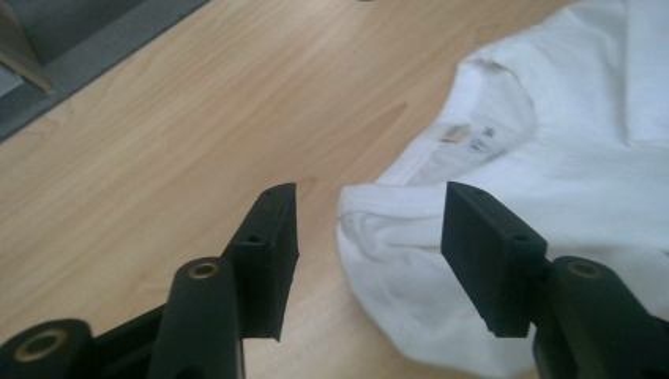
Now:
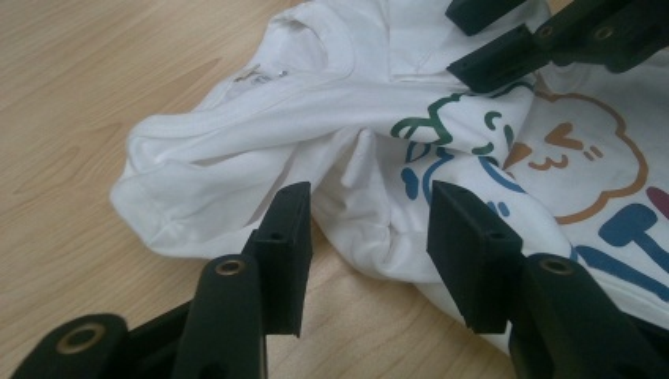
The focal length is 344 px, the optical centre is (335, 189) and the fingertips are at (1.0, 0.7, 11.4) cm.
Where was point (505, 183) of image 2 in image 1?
out of view
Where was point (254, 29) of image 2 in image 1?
[439, 66]
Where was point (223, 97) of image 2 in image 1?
[428, 158]
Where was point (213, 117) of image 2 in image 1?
[439, 197]
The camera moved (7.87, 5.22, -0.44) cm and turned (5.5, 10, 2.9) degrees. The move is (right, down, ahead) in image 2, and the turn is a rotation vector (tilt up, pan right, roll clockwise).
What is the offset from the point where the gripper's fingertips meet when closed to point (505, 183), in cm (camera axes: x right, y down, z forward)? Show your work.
Match in image 1: out of view, so can't triangulate
Depth by eye ~ 11.2 cm
Right of the camera = (x - centre x) * depth / focal length = (505 - 335) * 11.2 / 344 = 5.5 cm
Down from the camera = (y - centre y) * depth / focal length = (183 - 189) * 11.2 / 344 = -0.2 cm
Offset = (right, down, depth) - fingertips = (5.5, -0.2, 11.2) - (1.0, 0.7, 11.4) = (4.5, -0.9, -0.2) cm
Would closing now pinch that exact spot? maybe
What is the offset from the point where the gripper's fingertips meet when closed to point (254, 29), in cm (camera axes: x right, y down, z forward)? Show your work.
Match in image 1: (439, 66)
Lens distortion: small
Corrected for the turn = (439, 66) rotated by (-5.5, -10, -2.9) degrees = (369, 102)
Shift in x = 369 - 254 = 115 px
Pixels from centre = 369 - 335 = 34 px
Depth = (focal length * move right - pixels from centre * move ahead) / shift = (344 * 7.87 - 34 * (-0.44)) / 115 = (2707.28 - (-14.96)) / 115 = 2722.24 / 115 = 23.7 cm
Right of the camera = (x - centre x) * depth / focal length = (254 - 335) * 23.7 / 344 = -5.6 cm
Down from the camera = (y - centre y) * depth / focal length = (29 - 189) * 23.7 / 344 = -11.0 cm
Offset = (right, down, depth) - fingertips = (-5.6, -11.0, 23.7) - (1.0, 0.7, 11.4) = (-6.6, -11.7, 12.3) cm
Would closing now pinch that exact spot? no
